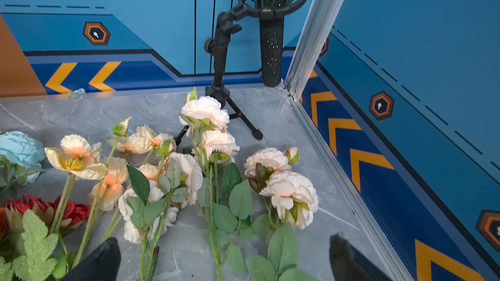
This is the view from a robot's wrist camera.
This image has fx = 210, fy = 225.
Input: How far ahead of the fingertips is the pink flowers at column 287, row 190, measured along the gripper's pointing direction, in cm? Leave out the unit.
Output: 15.8
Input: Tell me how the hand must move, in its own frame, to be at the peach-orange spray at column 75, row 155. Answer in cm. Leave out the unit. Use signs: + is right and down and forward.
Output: -19.5, 6.5, 16.7
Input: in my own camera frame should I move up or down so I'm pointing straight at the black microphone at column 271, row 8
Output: up
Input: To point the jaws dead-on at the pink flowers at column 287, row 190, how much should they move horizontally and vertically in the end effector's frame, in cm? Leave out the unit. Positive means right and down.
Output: 8.2, 11.0
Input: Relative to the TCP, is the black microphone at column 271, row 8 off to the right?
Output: yes
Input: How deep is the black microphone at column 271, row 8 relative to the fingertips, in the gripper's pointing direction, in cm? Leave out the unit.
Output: 26.3
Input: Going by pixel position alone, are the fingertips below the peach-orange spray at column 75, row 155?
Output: yes
